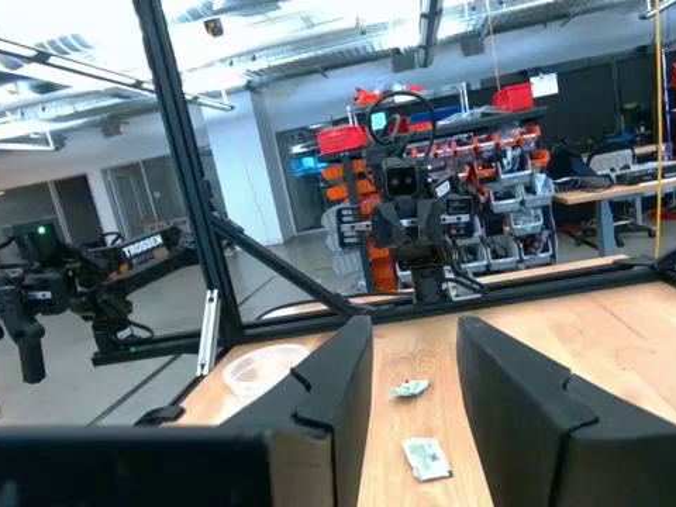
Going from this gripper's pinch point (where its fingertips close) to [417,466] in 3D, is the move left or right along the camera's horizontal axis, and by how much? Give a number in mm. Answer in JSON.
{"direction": "right", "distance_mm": 52}

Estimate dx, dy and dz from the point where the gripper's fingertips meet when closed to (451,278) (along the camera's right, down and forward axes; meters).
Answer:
(0.178, 0.023, 0.666)

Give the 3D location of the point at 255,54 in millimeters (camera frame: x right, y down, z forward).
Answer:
(-806, -1972, 4574)

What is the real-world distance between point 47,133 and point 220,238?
5.310m

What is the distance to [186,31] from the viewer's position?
4.071 meters

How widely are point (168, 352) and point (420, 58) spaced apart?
4.816 m

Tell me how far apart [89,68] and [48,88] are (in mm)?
768

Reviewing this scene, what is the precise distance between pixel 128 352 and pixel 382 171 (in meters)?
0.563

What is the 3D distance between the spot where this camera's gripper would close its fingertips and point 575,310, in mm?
634

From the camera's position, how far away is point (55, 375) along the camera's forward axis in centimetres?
341.8

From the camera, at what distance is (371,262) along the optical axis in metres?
2.586

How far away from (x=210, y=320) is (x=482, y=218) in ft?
5.580

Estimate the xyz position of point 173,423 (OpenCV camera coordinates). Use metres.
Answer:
(-0.203, 0.211, 0.579)

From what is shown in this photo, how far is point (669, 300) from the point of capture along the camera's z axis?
605 millimetres

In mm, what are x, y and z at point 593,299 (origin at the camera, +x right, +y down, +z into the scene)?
(392, 70, 671)

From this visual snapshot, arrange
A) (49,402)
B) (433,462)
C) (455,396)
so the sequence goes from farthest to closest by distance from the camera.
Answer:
(49,402)
(455,396)
(433,462)

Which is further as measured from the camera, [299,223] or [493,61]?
[299,223]

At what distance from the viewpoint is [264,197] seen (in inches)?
210.42

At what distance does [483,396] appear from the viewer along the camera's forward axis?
0.085 metres

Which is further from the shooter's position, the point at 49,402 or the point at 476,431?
the point at 49,402

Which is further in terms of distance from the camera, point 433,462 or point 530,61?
point 530,61

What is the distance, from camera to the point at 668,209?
347.2cm

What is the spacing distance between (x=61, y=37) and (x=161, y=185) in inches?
69.69

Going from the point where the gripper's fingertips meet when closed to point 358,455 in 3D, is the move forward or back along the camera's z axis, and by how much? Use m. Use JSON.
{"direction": "back", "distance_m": 0.024}

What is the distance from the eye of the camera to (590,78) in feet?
11.434

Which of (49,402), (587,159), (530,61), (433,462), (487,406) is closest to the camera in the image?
(487,406)

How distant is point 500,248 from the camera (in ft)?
7.106
